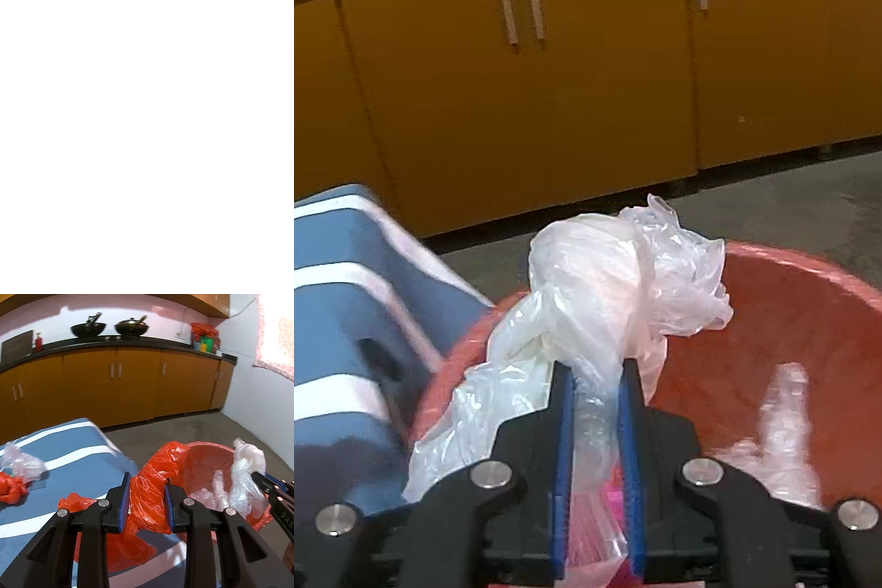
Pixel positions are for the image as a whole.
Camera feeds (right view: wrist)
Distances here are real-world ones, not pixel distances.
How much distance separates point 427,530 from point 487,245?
4.073ft

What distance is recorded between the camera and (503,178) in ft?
3.838

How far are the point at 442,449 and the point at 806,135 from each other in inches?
55.31

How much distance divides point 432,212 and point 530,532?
1.193 metres

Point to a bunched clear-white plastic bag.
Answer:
[607,284]

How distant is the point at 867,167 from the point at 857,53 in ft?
1.128

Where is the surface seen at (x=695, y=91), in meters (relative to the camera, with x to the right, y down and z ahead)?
(0.261, -0.488, 1.132)

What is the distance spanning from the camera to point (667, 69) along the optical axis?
108.6 centimetres

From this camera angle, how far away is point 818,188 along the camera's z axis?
1.261 metres

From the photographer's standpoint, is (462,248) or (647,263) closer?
(647,263)

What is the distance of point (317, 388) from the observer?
0.265 m

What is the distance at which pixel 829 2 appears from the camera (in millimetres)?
1034

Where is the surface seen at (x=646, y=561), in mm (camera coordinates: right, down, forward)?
(9, 40, 68)

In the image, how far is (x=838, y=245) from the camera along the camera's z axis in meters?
1.073

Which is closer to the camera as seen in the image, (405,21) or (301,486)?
(301,486)

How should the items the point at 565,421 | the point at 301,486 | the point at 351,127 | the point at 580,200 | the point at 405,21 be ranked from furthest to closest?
the point at 580,200
the point at 351,127
the point at 405,21
the point at 301,486
the point at 565,421

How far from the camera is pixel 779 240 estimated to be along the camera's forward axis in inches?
44.30

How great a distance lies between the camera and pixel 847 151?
1.391 meters
